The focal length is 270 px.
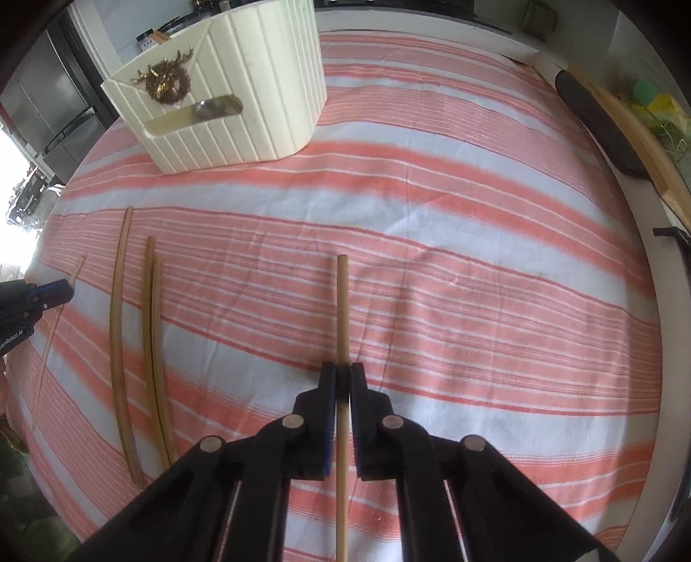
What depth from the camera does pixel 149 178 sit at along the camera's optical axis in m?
0.200

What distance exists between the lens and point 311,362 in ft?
0.433

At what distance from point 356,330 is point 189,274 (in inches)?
4.50

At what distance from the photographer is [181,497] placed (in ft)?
0.148

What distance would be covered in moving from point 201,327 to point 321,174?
0.128 m

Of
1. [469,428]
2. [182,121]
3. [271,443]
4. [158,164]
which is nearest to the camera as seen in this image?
[271,443]

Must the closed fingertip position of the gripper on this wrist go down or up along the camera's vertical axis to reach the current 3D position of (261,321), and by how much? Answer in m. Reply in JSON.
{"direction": "up", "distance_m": 0.024}

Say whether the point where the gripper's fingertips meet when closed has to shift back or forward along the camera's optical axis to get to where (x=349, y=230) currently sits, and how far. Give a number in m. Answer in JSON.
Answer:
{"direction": "forward", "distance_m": 0.025}

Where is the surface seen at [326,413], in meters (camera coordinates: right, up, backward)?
(-0.005, -0.038, -0.082)

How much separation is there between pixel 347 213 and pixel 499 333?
0.375 ft

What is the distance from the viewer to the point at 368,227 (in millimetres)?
154

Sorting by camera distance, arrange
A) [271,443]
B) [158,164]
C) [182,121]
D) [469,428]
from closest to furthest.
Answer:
[271,443] < [469,428] < [182,121] < [158,164]

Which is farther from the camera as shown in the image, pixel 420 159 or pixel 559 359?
pixel 420 159

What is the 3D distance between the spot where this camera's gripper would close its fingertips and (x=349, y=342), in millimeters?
15

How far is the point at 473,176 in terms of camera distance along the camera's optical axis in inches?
6.36

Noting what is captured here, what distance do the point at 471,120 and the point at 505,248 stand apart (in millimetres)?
141

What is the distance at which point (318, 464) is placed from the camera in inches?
2.58

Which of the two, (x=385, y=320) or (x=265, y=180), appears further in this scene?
(x=265, y=180)

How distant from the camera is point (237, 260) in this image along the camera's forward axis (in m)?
0.154

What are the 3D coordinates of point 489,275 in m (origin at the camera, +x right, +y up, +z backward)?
(0.087, 0.014, -0.138)

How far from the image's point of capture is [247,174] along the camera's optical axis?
18.0 cm

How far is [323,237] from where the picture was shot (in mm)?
154

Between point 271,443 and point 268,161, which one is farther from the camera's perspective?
point 268,161

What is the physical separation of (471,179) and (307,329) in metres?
0.153

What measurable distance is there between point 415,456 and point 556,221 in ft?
0.648

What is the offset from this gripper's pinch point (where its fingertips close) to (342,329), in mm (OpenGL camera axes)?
(0, 21, -3)

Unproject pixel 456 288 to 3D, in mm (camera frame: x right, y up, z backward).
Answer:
(64, 6, -138)
